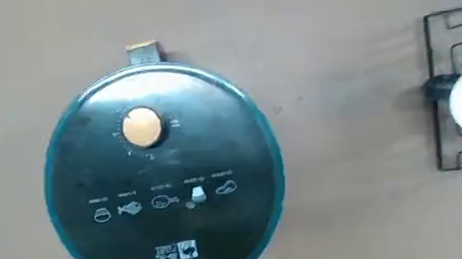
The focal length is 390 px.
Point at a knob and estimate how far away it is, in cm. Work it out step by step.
Position in the image: (141, 123)
Opposite edges: (128, 112), (157, 142)
Span in pixels = √((157 − 128)² + (142 − 112)²) = 42 px
Actual span ≈ 3.3 cm
Depth = focal length × actual span ÷ span in pixels = 390 × 3.3 ÷ 42 = 30.6 cm
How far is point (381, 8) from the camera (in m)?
0.56
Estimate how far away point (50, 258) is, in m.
0.63
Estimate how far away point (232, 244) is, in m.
0.34
